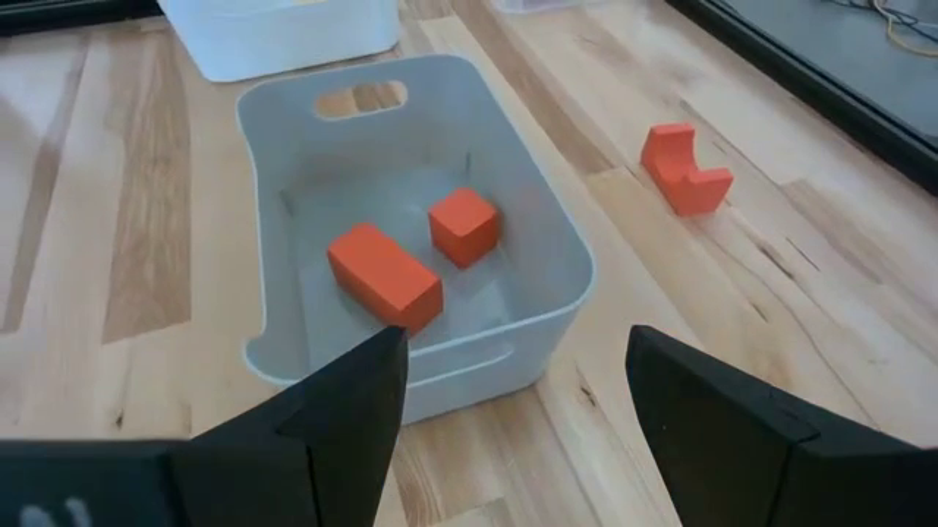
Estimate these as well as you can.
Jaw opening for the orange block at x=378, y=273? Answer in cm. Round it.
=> Around 4 cm.
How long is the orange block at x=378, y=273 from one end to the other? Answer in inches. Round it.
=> Around 3 in.
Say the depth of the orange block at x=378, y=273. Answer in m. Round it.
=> Around 0.25 m.
